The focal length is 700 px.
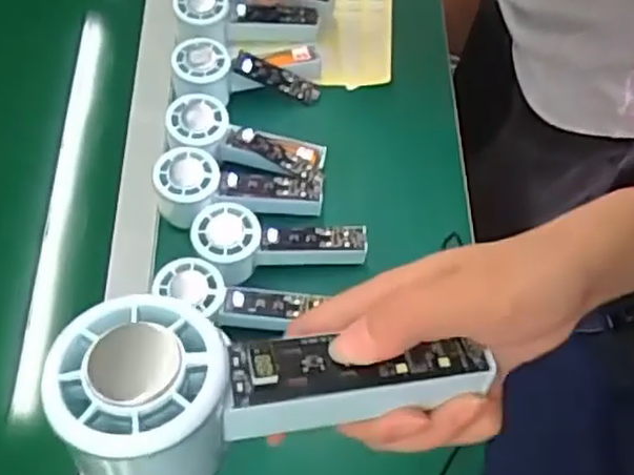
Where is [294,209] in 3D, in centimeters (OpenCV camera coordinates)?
(-2.0, -2.6, 65.0)

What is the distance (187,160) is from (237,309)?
14.5 centimetres

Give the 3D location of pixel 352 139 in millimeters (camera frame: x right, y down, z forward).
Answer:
(39, -106, 757)

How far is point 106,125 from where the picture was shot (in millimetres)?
768

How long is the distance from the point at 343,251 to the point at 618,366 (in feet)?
1.059

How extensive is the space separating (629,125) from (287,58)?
0.355 m

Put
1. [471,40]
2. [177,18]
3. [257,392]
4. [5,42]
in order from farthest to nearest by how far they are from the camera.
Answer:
[5,42]
[471,40]
[177,18]
[257,392]

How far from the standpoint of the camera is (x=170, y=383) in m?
0.225

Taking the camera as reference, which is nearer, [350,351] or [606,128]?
[350,351]

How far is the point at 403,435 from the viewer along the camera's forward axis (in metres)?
0.264

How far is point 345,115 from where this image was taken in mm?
741

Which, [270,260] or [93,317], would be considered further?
[270,260]

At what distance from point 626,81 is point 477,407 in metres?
0.521

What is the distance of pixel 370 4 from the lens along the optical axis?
2.606ft

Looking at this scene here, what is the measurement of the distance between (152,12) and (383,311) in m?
0.553

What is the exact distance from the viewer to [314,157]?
661 millimetres

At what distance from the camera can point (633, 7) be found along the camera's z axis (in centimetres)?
63.1

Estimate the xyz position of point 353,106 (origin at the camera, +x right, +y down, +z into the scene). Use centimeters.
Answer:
(3.9, -13.8, 73.8)

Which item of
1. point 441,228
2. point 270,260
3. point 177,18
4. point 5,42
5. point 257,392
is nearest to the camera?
point 257,392

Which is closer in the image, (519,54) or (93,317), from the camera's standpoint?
(93,317)

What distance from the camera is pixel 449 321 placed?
0.795 ft

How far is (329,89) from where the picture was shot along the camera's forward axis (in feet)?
2.402

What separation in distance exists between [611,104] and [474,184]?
16.4cm
